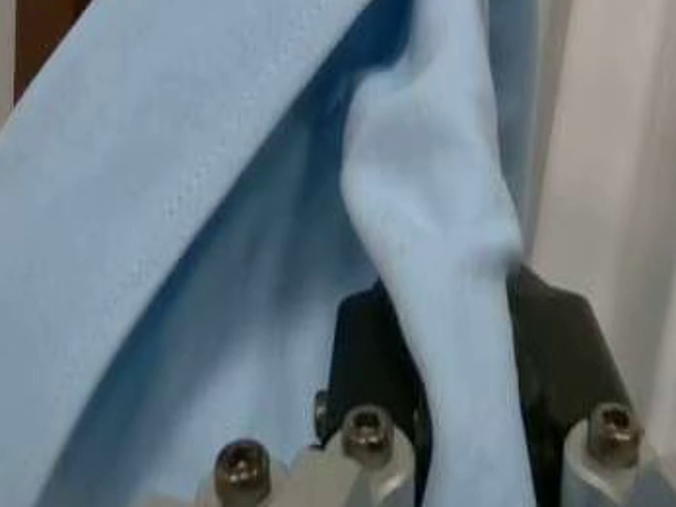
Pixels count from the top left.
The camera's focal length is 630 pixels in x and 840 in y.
From the lens, the point at (x=441, y=35) is about 119 millimeters away.
Measured from the camera, the point at (x=226, y=37) is 121 millimeters away.
The point at (x=474, y=177) has a depth from the camera of 112 millimeters.
